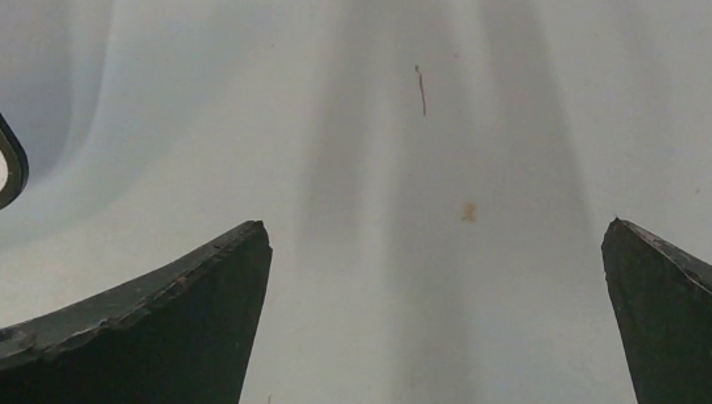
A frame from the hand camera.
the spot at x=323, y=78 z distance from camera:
0.258 m
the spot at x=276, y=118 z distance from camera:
0.255 m
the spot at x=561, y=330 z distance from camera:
0.194 m
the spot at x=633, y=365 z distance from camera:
0.120 m
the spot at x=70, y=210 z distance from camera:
0.261 m
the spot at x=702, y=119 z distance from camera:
0.209 m
